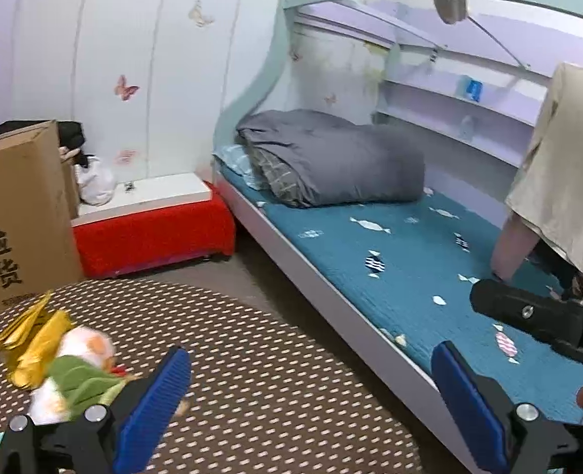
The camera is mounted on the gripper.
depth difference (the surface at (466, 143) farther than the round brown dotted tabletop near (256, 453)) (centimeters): 127
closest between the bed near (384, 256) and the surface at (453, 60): bed near (384, 256)
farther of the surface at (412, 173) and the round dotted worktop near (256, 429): surface at (412, 173)
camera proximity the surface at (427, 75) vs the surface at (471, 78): surface at (471, 78)
